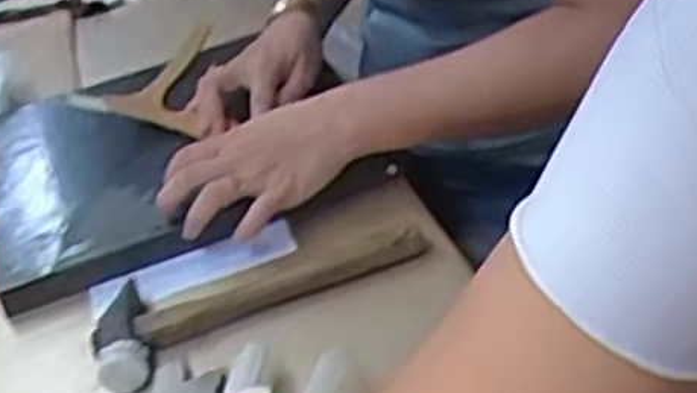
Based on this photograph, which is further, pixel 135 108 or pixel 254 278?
pixel 135 108

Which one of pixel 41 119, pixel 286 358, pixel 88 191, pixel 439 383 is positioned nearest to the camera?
pixel 439 383

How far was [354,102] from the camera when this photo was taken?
26.60 inches

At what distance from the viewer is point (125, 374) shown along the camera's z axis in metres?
0.604

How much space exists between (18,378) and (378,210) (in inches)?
10.18

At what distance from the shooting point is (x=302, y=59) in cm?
82.5

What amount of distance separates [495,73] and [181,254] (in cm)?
25.3

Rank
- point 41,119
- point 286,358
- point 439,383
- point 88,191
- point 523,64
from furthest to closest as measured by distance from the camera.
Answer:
point 41,119 > point 88,191 > point 523,64 > point 286,358 > point 439,383

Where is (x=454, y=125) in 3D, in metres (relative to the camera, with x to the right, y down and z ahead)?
(0.073, -0.049, 0.679)

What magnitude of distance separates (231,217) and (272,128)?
0.073 metres

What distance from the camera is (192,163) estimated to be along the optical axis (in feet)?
2.293

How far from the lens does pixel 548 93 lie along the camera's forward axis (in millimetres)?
698

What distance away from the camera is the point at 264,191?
687 millimetres

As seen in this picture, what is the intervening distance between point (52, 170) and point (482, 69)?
14.08 inches

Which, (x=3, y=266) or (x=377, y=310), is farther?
(x=3, y=266)

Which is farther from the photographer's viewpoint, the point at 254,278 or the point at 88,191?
the point at 88,191

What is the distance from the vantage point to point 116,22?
45.84 inches

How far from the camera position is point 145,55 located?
1170 mm

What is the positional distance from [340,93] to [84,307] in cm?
22.7

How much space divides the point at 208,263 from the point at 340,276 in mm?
107

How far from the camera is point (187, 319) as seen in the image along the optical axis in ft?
2.073

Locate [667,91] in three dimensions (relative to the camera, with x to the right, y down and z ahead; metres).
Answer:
(0.078, -0.026, 0.239)

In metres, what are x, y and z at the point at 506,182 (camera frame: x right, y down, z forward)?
(0.133, -0.012, 0.837)
